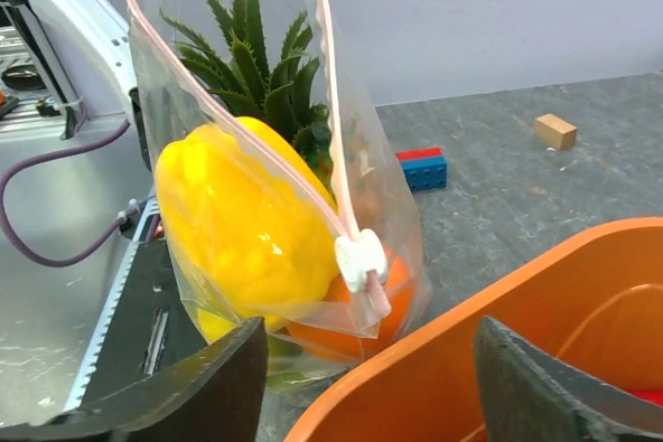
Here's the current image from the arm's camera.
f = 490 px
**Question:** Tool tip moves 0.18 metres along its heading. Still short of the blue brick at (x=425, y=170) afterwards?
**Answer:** Yep

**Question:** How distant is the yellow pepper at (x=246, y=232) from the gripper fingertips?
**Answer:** About 7.0 centimetres

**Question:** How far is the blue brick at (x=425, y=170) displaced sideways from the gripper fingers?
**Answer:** Right 5.8 centimetres

